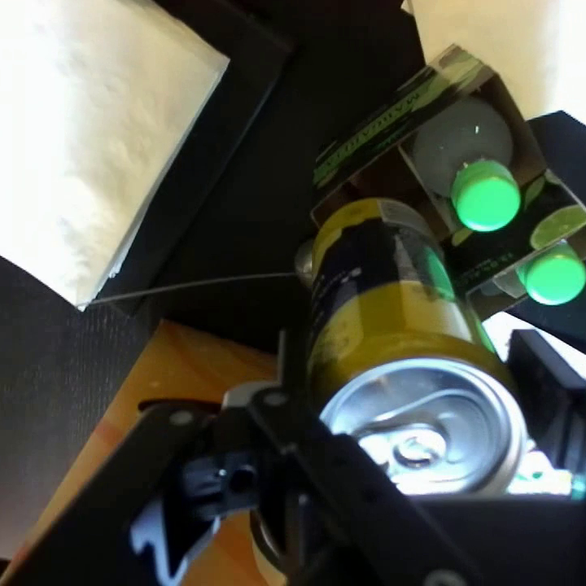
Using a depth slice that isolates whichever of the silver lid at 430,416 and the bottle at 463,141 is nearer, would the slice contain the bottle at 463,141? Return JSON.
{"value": "no"}
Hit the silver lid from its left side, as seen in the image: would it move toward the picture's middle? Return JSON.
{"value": "no"}
